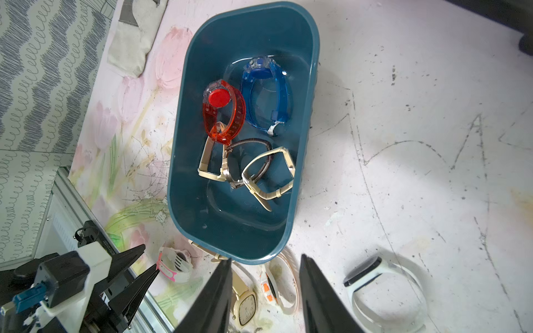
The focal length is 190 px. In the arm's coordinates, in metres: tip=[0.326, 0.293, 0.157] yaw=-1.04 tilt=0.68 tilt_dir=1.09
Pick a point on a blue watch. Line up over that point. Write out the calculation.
Blue watch: pixel (261, 67)
Going straight down, the gripper lands at: (311, 220)
Gap right in the picture ≈ -0.047 m
Gap up in the picture ≈ 0.168 m
Picture right, in the arm's axes = (cos(yaw), sin(yaw)) = (cos(-1.04), sin(-1.04)) = (0.506, -0.862)
Picture up, in the arm's axes = (-sin(yaw), cos(yaw)) = (0.862, 0.506)
Move = gap right × picture right + gap up × picture up = -0.047 × (0.506, -0.862) + 0.168 × (0.862, 0.506) = (0.121, 0.126) m
Goal = tip + move = (0.326, 0.293) + (0.121, 0.126) = (0.447, 0.419) m
Length of the move = √(0.121² + 0.126²) = 0.175 m
Already lined up (within 0.02 m)? 0.175 ≥ 0.02, so no
